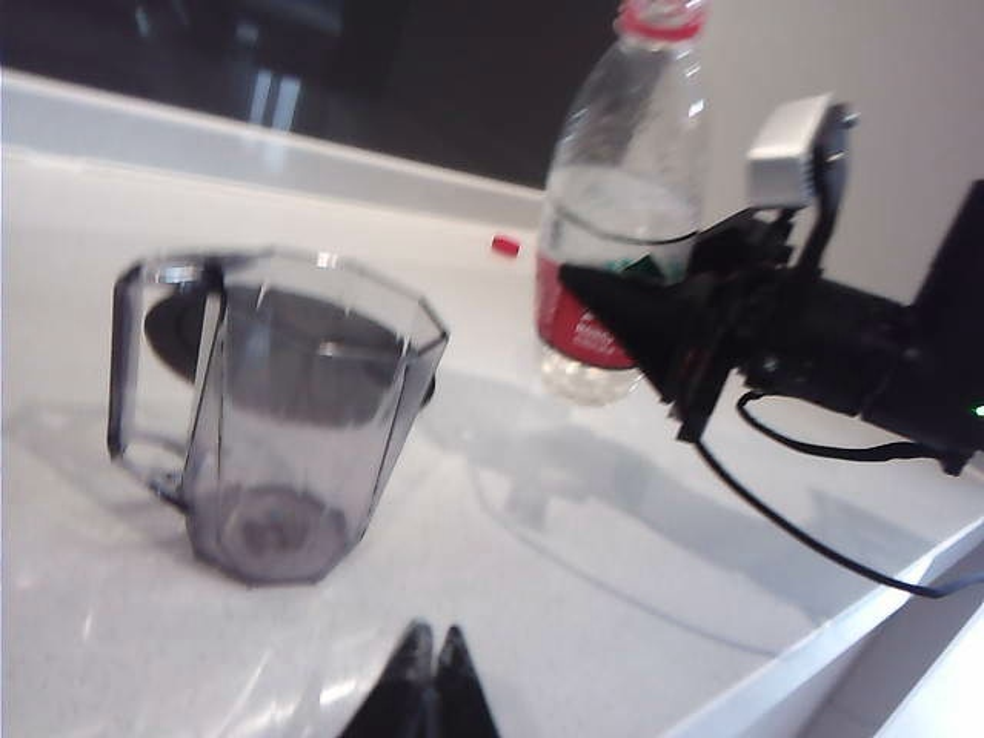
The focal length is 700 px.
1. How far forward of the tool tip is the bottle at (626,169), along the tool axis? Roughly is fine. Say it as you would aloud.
Two hundred forty-nine millimetres
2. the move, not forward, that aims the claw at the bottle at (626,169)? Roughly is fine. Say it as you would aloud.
Right by sixty millimetres; up by seven millimetres
